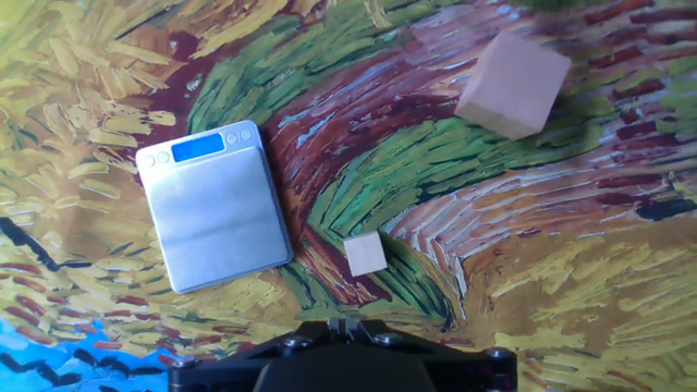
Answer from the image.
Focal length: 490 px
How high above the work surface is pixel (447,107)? 0.0cm
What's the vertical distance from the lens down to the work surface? 42.7cm
